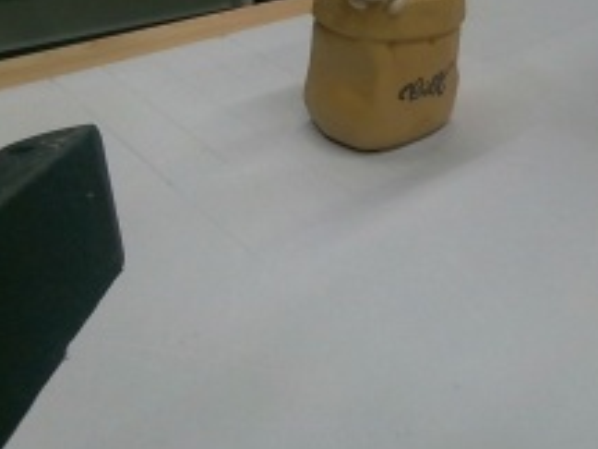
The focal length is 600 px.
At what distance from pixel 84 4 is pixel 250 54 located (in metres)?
1.443

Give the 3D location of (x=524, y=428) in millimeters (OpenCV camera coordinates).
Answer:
(69, 63, 180)

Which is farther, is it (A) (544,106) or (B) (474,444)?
(A) (544,106)

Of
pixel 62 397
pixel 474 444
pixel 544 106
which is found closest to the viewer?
pixel 474 444

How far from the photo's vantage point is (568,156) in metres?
0.303

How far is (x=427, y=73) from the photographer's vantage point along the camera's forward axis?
29.1 cm

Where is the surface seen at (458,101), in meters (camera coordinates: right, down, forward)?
(0.098, -0.076, 0.357)

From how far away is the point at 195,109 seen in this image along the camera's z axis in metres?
0.354

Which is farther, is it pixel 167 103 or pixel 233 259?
pixel 167 103

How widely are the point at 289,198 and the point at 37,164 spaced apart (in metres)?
0.206

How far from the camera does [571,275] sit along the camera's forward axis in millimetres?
231

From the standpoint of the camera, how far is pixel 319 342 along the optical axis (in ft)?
0.696

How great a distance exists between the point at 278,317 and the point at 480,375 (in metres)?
0.074

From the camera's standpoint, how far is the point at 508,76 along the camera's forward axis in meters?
0.386

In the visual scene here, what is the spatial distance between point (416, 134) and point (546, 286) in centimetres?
11.5

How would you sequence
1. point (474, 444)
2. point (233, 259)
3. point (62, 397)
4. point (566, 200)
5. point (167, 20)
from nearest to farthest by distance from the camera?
point (474, 444), point (62, 397), point (233, 259), point (566, 200), point (167, 20)

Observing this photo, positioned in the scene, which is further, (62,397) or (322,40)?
(322,40)

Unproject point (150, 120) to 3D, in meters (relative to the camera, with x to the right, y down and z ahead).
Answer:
(-0.081, -0.058, 0.345)

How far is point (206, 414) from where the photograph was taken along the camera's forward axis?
0.192 m

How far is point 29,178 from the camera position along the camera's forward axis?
74mm

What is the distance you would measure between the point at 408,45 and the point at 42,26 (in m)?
1.602

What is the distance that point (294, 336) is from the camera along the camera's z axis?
8.47 inches

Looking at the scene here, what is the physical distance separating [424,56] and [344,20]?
4.3cm
